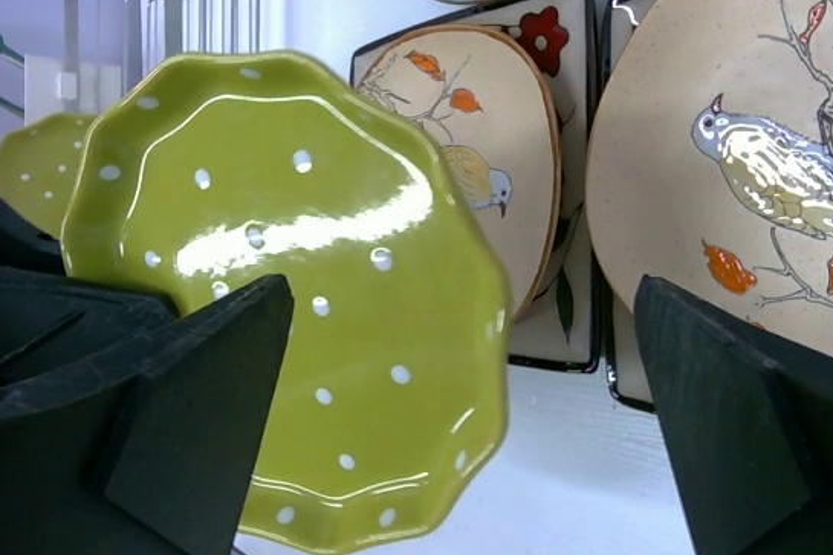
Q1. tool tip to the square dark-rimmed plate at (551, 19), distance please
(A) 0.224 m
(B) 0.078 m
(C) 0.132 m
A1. A

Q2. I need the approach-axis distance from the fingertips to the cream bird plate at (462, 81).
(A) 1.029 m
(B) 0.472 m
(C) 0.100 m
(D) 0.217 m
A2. D

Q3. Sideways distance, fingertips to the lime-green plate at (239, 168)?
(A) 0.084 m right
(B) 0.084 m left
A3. B

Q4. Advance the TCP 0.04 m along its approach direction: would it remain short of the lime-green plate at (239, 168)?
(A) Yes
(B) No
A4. A

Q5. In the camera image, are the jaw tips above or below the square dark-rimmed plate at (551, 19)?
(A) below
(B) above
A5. A

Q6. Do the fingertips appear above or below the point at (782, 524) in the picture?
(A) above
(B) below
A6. A

